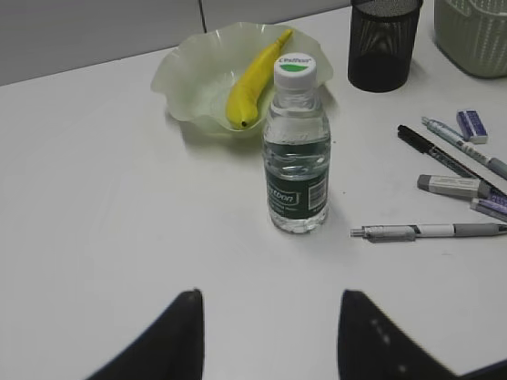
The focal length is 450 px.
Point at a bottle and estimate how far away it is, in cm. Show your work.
Pixel: (298, 154)
Edges: (263, 143), (329, 143)
Apparent span = 329 - 263 = 66 px
True span ≈ 5.4 cm
Distance = focal length * true span / apparent span = 450 * 5.4 / 66 = 36.8 cm
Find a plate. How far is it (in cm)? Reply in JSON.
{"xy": [182, 77], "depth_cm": 57.2}
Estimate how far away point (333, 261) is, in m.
0.409
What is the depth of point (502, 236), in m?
0.410
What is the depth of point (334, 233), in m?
0.429
